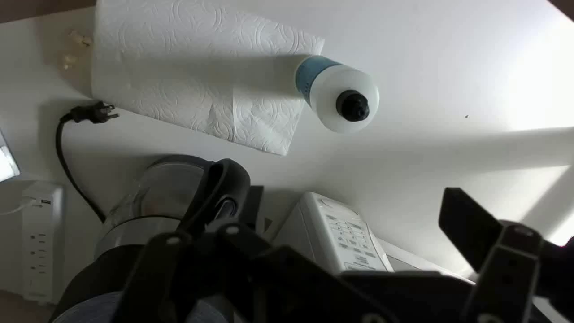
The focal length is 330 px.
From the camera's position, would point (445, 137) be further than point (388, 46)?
Yes

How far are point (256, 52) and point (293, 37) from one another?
0.176 feet

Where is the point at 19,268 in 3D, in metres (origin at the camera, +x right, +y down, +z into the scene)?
(-0.444, 0.174, 0.542)

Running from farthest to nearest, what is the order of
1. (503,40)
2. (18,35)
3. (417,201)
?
(417,201) → (503,40) → (18,35)

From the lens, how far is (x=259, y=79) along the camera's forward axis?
0.458 m

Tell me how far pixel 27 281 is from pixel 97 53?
40.8 centimetres

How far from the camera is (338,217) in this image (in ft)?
1.565

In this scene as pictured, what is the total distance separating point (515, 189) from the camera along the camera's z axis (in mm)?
589

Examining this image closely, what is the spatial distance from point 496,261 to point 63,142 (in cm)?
54.2

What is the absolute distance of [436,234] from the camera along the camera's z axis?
61.0 centimetres

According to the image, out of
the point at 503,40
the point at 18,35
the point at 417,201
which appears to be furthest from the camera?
the point at 417,201

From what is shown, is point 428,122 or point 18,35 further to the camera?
point 428,122

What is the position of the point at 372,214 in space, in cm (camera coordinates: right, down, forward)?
(14.6, 9.0, 57.8)

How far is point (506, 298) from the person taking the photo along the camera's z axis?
7.6cm

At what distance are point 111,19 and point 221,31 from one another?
0.430 ft

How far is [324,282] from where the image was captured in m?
0.083

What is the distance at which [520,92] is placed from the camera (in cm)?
51.8

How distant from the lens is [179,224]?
0.324 m

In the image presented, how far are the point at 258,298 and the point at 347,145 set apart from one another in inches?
17.41

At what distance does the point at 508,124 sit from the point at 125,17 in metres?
0.586

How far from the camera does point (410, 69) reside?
0.487m

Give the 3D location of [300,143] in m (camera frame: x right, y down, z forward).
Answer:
(0.017, -0.031, 0.512)

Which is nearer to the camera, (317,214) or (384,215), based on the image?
(317,214)
